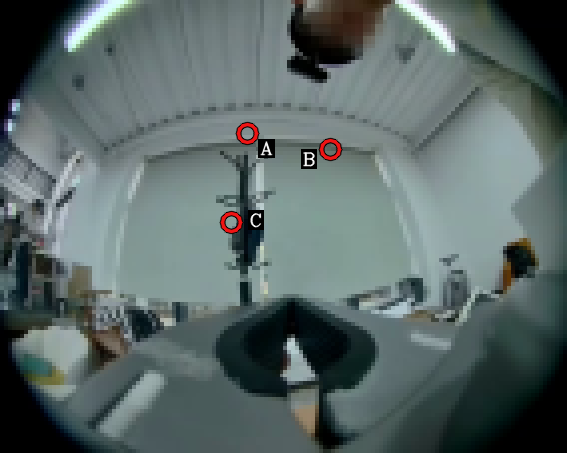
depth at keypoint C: 1.16 m
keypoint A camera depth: 1.38 m
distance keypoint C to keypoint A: 1.13 m
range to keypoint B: 1.60 m
